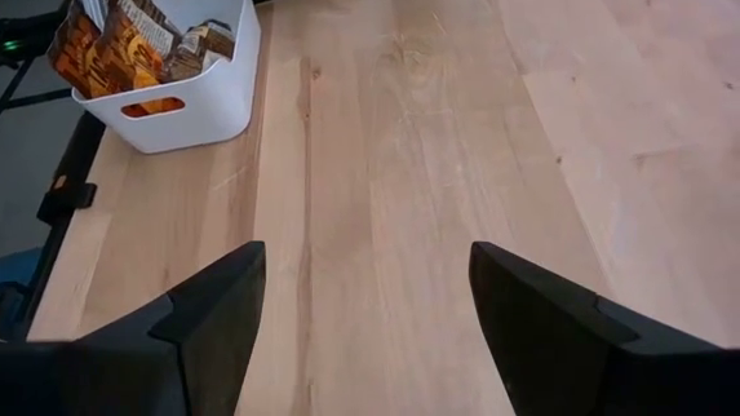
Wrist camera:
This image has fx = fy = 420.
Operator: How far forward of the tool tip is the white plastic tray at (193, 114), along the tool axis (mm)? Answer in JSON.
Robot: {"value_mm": 260}
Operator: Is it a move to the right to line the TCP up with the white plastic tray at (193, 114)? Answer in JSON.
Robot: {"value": false}
